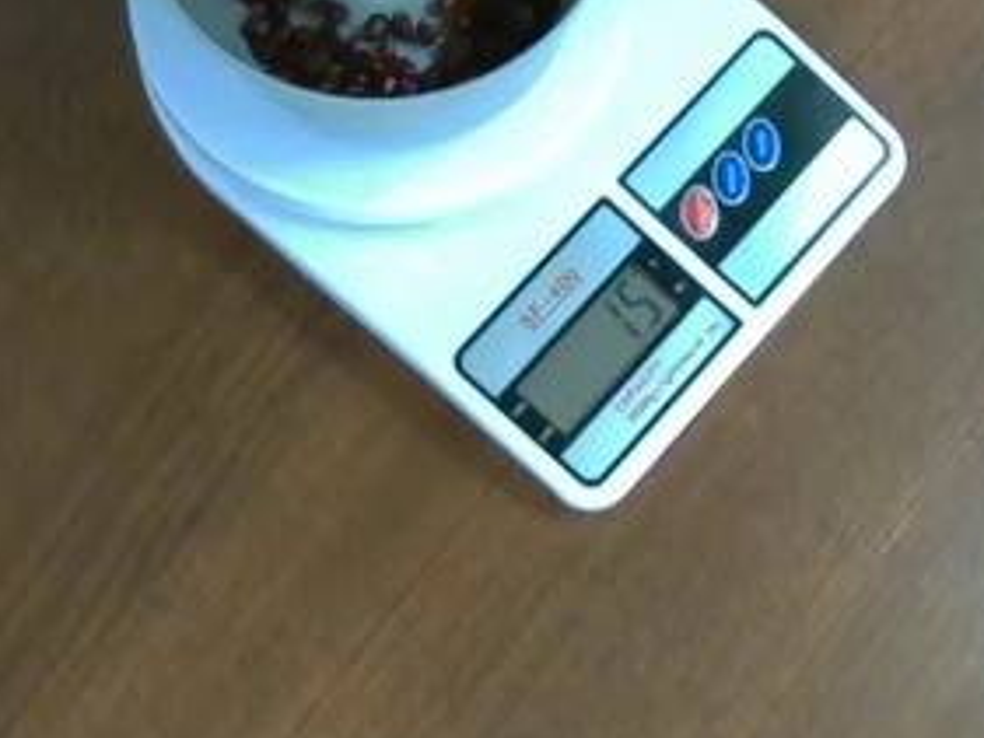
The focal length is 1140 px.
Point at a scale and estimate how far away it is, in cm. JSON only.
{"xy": [576, 250], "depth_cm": 33.1}
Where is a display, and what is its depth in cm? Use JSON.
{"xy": [625, 323], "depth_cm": 33.1}
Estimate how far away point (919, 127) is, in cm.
36.5
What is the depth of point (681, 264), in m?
0.335
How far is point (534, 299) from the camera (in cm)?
32.8
